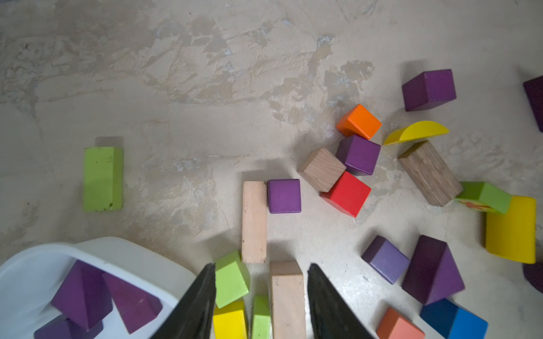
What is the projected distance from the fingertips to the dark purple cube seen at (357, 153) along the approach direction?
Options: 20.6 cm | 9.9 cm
9.9 cm
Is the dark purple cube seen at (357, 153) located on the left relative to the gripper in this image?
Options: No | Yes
No
